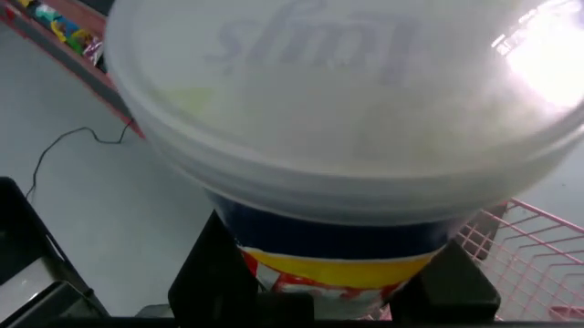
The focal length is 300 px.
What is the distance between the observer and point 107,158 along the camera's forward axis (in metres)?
1.466

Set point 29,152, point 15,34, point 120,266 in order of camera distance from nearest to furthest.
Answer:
point 120,266 → point 29,152 → point 15,34

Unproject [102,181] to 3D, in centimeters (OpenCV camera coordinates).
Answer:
(-88.8, 8.4, 141.8)

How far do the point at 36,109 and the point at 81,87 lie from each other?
273 millimetres

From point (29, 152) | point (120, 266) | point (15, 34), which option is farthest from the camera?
point (15, 34)

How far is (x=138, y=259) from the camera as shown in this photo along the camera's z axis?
3.999 ft

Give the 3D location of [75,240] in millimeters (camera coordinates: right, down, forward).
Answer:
(-941, 334, 1310)

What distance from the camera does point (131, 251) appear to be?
4.063 ft

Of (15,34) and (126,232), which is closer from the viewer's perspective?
(126,232)

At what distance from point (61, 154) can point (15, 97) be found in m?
0.597

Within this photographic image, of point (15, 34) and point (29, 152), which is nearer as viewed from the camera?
point (29, 152)

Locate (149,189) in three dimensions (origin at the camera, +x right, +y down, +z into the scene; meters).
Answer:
(-0.631, 0.112, 1.342)

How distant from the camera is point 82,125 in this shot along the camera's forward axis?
1571 mm

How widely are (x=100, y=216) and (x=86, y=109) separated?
0.644m

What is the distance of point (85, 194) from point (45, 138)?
46.2 centimetres

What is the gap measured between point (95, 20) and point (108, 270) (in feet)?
3.602

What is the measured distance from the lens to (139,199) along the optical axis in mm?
1331

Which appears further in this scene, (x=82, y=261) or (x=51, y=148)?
(x=51, y=148)

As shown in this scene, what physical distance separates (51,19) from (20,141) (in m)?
0.790

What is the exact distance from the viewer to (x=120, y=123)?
1.521 m

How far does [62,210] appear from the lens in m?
1.386

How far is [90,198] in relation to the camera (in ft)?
4.569

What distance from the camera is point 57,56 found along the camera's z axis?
172.5 cm
